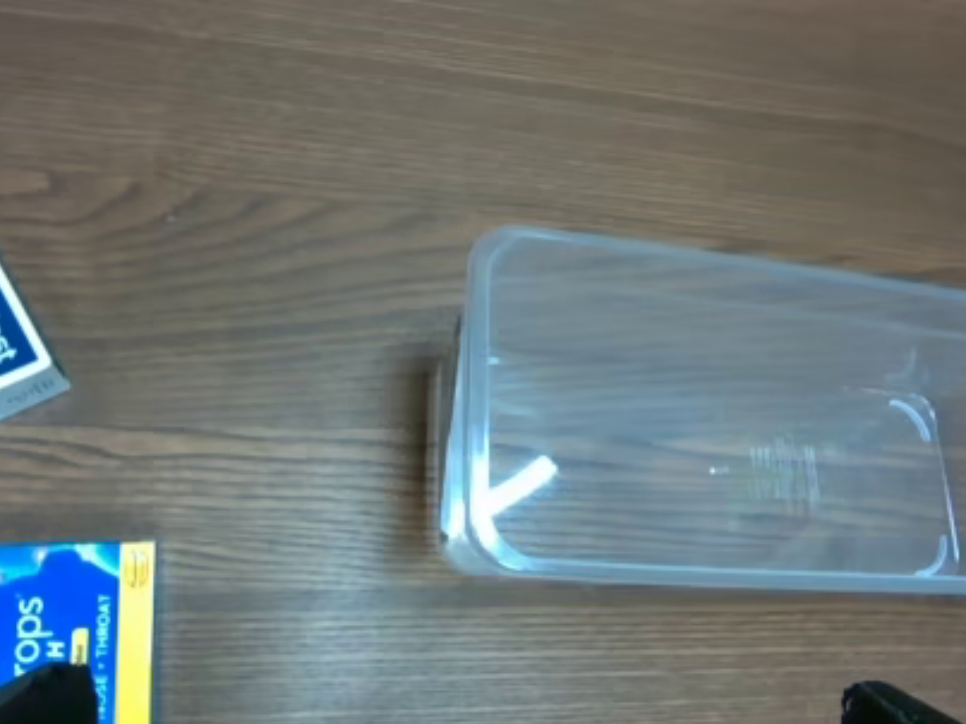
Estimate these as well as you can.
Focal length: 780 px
Straight-line range from the fingertips to the container at (729, 420): 35 centimeters.
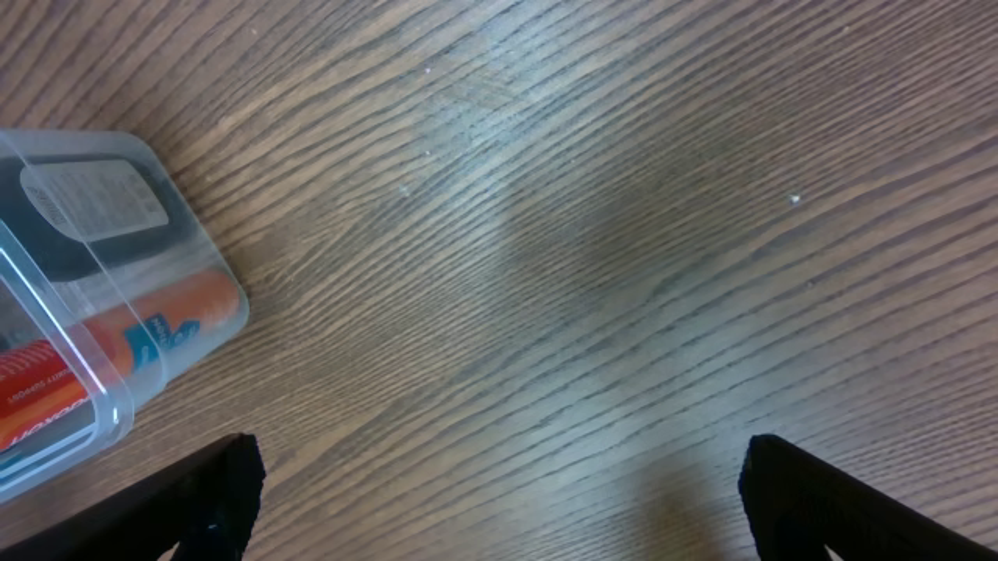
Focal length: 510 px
Straight-line range from the fingertips to the bottle at (81, 201): 20 centimeters.
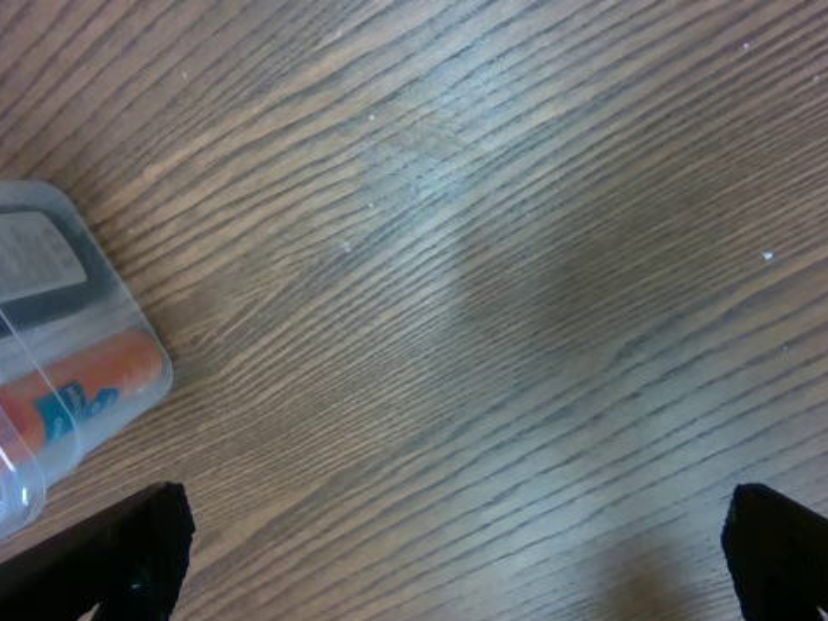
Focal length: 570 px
Straight-line range from the fingertips to the container at (35, 365): 18 centimeters.
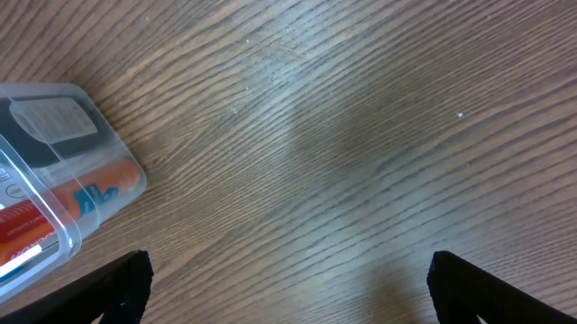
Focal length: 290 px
Straight-line range from the fingertips to the container at (73, 176): 17 centimeters.
